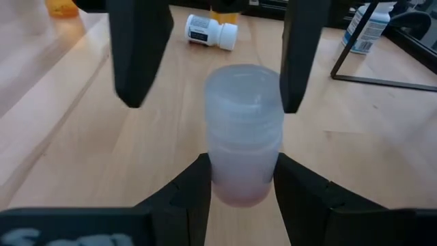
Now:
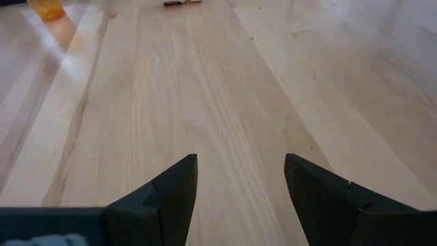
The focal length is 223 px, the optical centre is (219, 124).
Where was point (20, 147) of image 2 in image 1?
out of view
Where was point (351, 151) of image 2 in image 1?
out of view
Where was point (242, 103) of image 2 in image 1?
[248, 230]
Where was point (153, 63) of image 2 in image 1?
[151, 119]
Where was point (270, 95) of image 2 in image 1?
hidden
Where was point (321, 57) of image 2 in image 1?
[359, 184]
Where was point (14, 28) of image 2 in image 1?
[14, 12]
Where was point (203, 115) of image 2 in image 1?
hidden
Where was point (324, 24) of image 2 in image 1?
[364, 132]
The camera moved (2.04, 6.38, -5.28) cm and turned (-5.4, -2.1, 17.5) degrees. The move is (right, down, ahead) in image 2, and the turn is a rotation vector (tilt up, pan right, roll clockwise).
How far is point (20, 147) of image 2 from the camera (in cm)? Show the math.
Match in image 1: out of view, so can't triangulate
Depth by eye: about 19.0 cm
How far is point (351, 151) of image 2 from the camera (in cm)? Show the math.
Match in image 1: out of view, so can't triangulate
Depth by eye: about 15.8 cm
